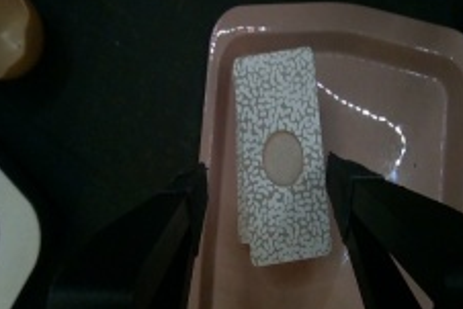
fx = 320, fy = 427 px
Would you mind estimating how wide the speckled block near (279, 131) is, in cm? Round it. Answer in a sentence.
The estimated width of the speckled block near (279, 131) is 4cm.
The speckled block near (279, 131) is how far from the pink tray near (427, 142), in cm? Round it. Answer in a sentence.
The segment joining the pink tray near (427, 142) and the speckled block near (279, 131) has a length of 10cm.
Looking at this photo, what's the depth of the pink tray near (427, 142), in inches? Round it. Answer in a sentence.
The range from the camera to the pink tray near (427, 142) is 8in.
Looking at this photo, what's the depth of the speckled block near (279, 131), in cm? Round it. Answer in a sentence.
The speckled block near (279, 131) lies at roughly 16cm from the camera.
